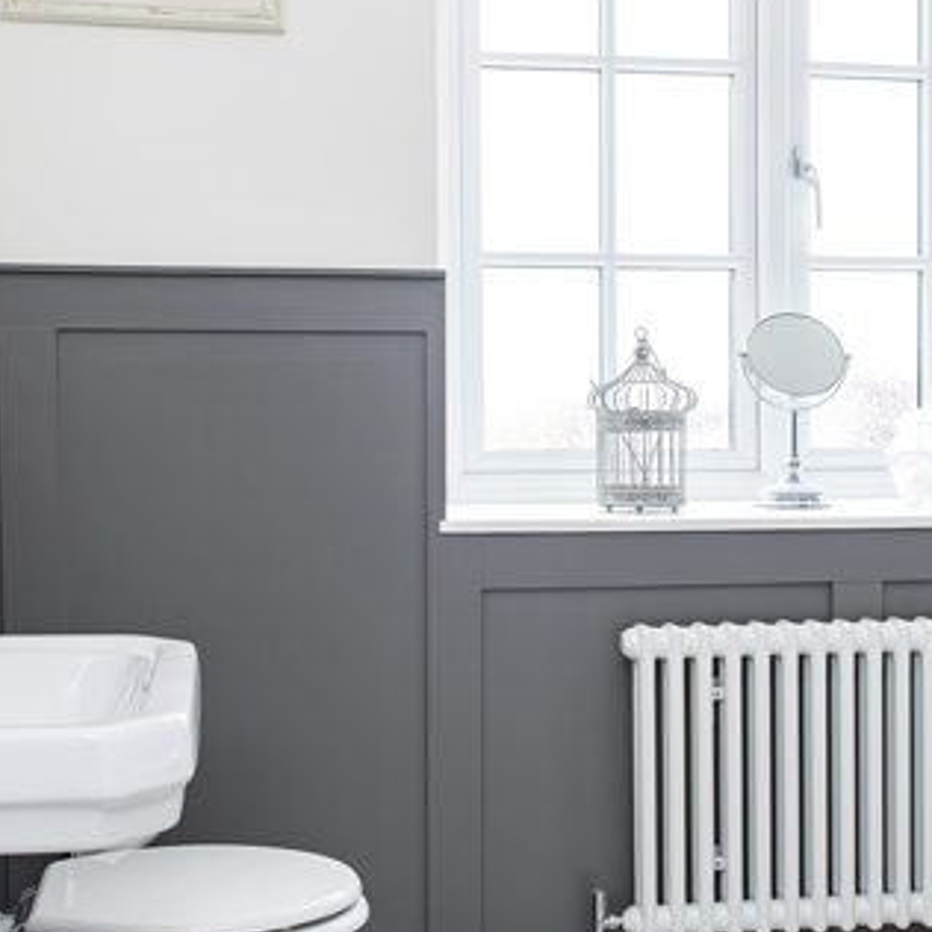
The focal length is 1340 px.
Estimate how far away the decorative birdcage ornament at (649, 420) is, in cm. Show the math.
Opposite edges: (642, 328), (642, 511)
True span ≈ 31.2 cm
Span in pixels = 511 - 328 = 183 px
Distance = focal length · true span / span in pixels = 1340 · 31.2 / 183 = 228.5 cm
